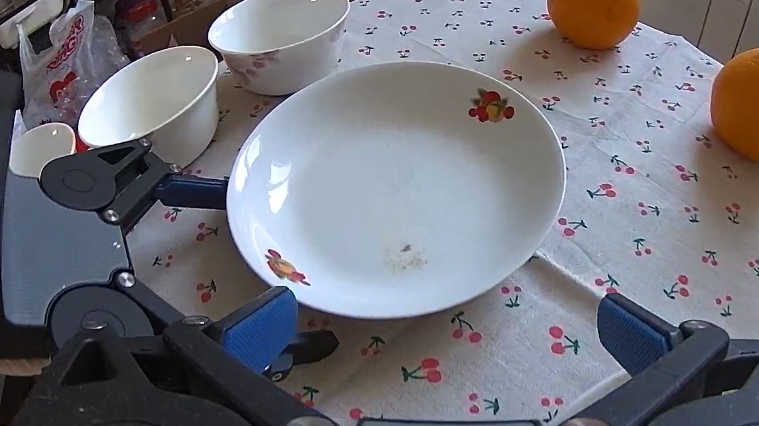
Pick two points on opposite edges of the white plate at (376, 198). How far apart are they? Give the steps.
Actual size: about 17.4 cm
Edges: (227, 214), (565, 166)
Size in the image = sqrt((565 - 227)^2 + (214 - 166)^2) = 341 px
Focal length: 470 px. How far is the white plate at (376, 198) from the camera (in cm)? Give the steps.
Depth = focal length * actual size / size in the image = 470 * 17.4 / 341 = 24.0 cm
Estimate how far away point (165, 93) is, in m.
0.300
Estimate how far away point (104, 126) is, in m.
0.265
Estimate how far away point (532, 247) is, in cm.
20.4
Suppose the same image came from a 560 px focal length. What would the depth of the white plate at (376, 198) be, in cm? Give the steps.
Depth = focal length * actual size / size in the image = 560 * 17.4 / 341 = 28.6 cm
